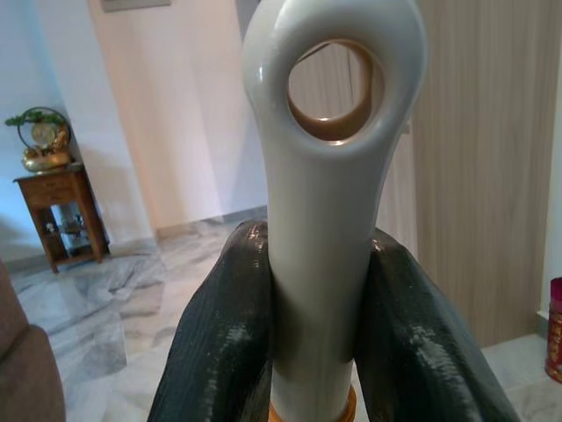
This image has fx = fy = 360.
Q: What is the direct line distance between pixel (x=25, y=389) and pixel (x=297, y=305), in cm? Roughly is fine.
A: 103 centimetres
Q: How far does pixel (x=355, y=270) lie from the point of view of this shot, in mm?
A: 68 millimetres
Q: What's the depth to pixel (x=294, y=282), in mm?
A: 68 millimetres
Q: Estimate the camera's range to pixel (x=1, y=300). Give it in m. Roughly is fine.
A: 0.82 metres
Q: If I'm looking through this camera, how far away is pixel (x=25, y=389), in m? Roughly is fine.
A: 0.81 metres
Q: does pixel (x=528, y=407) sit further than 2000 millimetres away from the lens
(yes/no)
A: No
